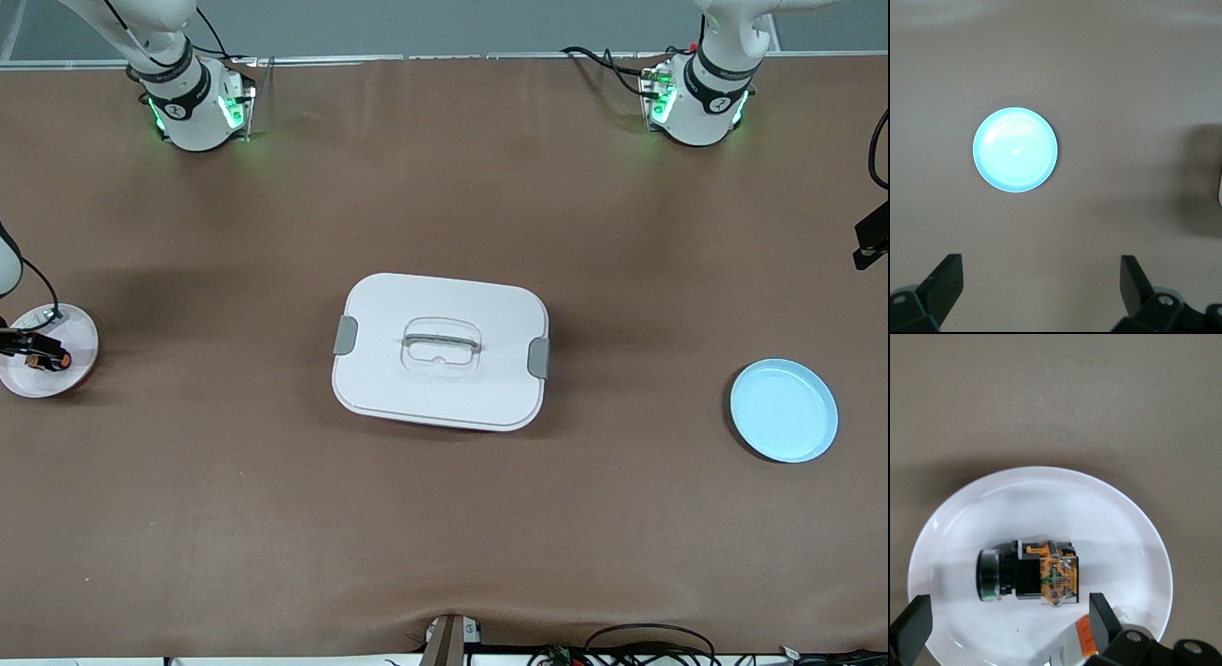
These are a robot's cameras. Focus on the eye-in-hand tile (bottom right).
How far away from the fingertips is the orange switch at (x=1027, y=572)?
around 20mm
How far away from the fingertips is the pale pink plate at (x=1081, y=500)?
around 81mm
